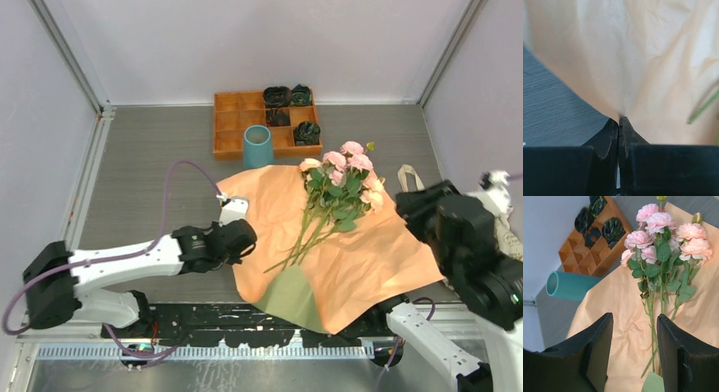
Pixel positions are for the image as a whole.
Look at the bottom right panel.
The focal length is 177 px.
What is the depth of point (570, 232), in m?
0.767
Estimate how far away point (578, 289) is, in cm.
50.2
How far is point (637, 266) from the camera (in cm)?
41.9
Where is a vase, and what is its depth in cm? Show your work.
Pixel: (568, 286)
Opposite edges: (546, 282), (589, 289)
Span in pixels = √((589 − 546)² + (289 − 282)²) = 44 px
True span ≈ 12.1 cm
Distance from the camera = focal length × true span ÷ span in pixels = 177 × 12.1 ÷ 44 = 48.7 cm
